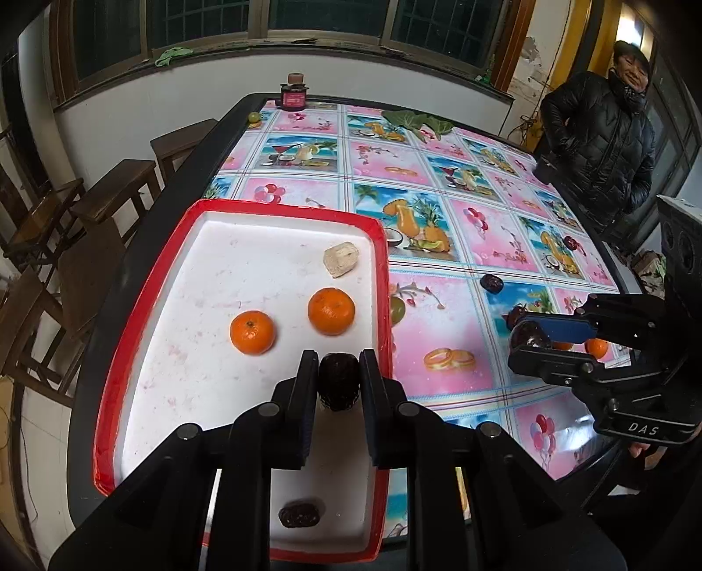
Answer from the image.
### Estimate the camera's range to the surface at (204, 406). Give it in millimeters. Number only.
170

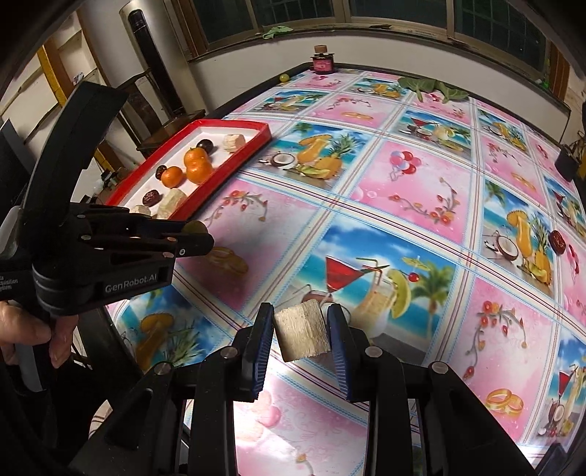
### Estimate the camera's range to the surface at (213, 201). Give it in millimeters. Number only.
258

